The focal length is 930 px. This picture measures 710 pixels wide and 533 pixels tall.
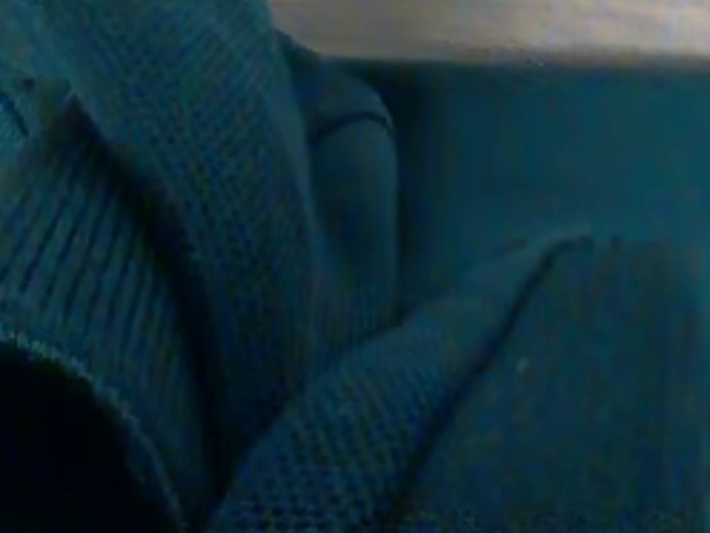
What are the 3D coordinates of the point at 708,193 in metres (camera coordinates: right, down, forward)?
(0.102, -0.021, 0.282)

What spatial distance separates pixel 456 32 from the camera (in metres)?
0.288

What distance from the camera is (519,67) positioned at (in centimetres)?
28.7

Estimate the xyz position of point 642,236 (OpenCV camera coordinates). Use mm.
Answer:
(83, -8, 281)

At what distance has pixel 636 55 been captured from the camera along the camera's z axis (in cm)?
28.6

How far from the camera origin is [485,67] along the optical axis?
0.287m

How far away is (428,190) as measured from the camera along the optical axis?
285mm

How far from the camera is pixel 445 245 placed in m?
0.282

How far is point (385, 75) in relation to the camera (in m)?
0.288

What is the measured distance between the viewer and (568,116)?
0.285m

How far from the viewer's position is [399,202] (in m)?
0.284
